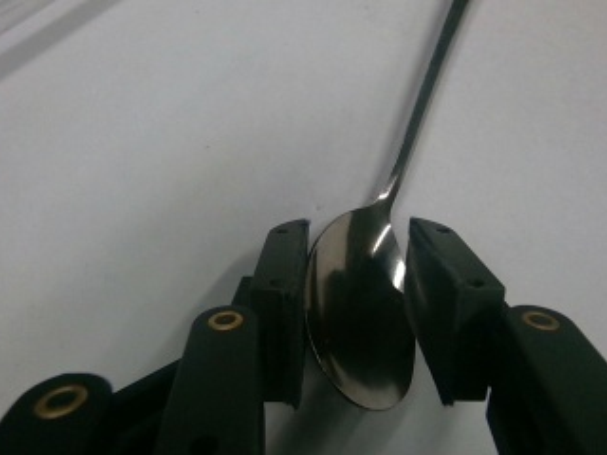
point 73,72 vs the spoon at 359,317 closest ... the spoon at 359,317
the table at 109,190 distance from viewpoint ... 12.1 cm
point 528,25 distance to camera ... 14.6 cm
direct distance the table at 109,190–the spoon at 359,317 ... 8.1 cm
